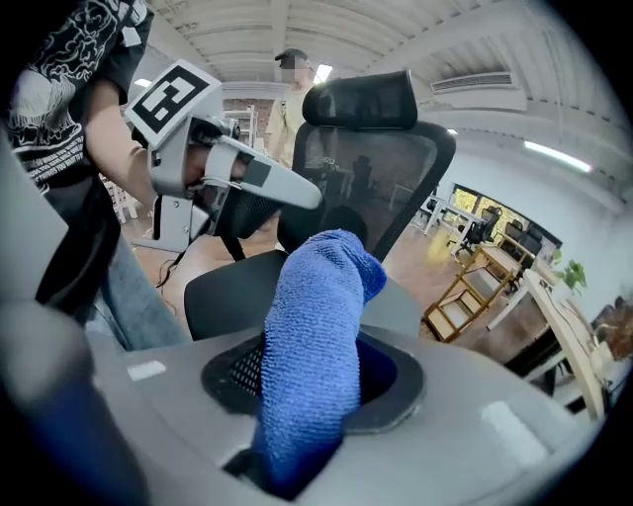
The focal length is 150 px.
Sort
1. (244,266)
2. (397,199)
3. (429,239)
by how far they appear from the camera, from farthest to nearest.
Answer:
(429,239) → (244,266) → (397,199)

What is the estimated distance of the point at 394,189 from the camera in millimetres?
315

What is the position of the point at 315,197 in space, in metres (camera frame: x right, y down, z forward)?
(0.002, -0.050, 0.138)

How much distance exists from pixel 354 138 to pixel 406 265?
5.379 feet

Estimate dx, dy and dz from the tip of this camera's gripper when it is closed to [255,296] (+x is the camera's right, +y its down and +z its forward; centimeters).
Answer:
(-18.3, 10.6, 35.9)

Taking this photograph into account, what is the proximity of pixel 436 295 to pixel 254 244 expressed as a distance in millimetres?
1983

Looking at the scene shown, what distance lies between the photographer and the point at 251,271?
1.815ft

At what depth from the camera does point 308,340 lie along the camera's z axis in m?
0.06

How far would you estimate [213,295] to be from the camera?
1.412ft

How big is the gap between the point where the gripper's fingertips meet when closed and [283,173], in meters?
0.12

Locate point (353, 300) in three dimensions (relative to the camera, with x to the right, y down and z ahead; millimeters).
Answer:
(22, 28, 76)

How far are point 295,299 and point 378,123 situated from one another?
1.445ft

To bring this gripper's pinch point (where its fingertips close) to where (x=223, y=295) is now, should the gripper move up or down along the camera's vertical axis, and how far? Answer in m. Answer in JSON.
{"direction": "down", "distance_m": 0.102}

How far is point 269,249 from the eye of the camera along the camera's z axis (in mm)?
1558

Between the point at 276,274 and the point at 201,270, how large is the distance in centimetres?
112.6

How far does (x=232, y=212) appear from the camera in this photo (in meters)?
0.14

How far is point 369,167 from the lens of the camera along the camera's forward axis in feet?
1.14

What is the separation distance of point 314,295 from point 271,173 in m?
0.10

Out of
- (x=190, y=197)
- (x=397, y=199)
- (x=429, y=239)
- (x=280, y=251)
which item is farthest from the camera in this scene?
(x=429, y=239)

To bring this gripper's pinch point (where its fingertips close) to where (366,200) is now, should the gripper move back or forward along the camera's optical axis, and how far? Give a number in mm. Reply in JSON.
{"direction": "forward", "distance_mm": 259}

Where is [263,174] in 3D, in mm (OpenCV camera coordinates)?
(-39, -59, 108)

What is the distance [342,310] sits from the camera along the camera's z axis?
0.227 ft

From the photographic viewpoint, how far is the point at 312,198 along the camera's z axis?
0.451 feet

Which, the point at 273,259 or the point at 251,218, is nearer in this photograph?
the point at 251,218

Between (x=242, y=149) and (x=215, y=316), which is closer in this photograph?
(x=242, y=149)

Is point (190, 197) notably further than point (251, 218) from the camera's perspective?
No

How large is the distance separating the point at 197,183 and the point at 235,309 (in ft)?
1.36
